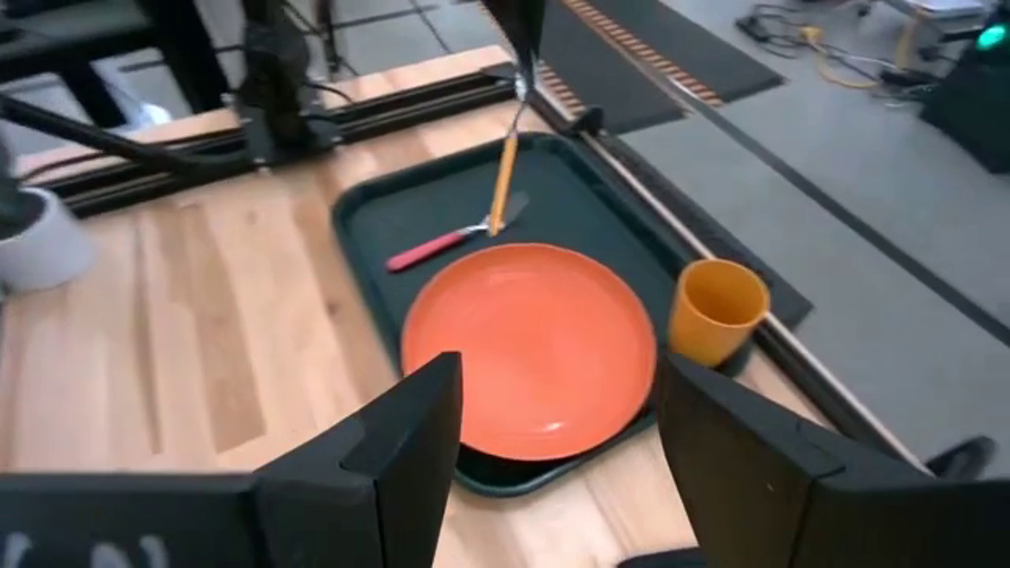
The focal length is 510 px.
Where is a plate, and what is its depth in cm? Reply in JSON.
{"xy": [524, 306], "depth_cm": 57.2}
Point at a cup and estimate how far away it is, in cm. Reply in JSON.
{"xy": [723, 298], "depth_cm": 50.9}
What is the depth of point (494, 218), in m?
0.655
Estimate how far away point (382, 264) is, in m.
0.622
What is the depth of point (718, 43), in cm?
293.9
